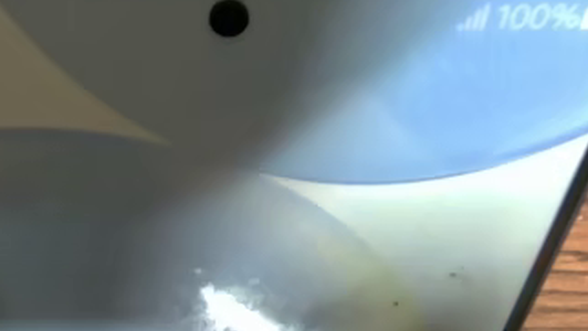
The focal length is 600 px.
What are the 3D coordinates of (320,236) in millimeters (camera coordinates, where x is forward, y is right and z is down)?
(65, 3, 8)

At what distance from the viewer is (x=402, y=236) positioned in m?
0.07

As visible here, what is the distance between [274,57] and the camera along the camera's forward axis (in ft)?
0.17

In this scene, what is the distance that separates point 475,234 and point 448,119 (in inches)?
0.60

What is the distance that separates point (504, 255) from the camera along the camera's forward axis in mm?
69

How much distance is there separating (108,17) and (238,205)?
0.89 inches

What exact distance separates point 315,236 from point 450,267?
0.02 metres

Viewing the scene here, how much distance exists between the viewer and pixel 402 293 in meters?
0.07

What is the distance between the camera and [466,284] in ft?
0.23

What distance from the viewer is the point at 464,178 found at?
0.206 feet

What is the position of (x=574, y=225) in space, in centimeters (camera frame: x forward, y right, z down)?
(13.8, 6.0, 1.3)

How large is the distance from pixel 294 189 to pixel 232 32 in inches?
0.69

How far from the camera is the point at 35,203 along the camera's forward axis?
5.8 centimetres

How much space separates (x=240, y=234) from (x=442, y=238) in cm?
2.2

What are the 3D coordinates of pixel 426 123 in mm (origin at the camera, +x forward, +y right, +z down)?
(58, 12, -4)

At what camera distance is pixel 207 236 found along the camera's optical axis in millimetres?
63

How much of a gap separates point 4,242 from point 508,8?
0.05 metres

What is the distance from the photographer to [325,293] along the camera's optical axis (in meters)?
0.07
